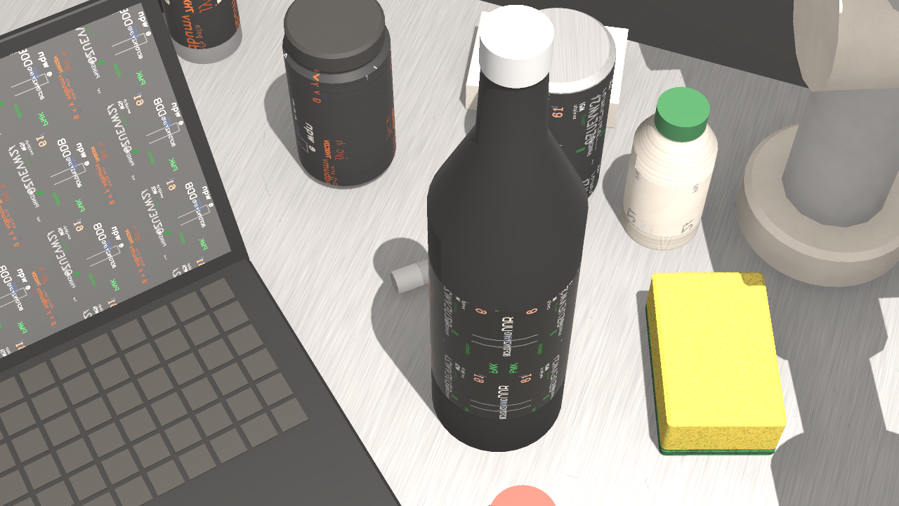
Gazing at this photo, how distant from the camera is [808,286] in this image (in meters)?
0.85

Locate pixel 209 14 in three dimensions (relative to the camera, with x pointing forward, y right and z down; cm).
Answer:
(91.3, -15.8, -15.7)

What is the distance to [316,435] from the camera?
2.548ft

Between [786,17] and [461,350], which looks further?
[786,17]

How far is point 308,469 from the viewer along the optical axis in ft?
2.51

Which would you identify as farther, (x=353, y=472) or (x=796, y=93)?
(x=796, y=93)

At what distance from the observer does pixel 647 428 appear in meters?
0.79

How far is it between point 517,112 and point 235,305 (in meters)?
0.31

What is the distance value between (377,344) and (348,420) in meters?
0.06

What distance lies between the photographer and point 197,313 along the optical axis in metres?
0.82

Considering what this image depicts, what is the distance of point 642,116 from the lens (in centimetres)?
92.3

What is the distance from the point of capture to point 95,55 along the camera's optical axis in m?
0.74

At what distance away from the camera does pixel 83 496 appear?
0.76 meters

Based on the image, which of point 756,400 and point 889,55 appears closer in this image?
point 889,55

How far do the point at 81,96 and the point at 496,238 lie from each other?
26.6cm

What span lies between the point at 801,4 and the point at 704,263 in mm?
181

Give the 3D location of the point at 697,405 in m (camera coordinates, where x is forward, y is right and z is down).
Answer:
(0.757, 0.135, 0.083)
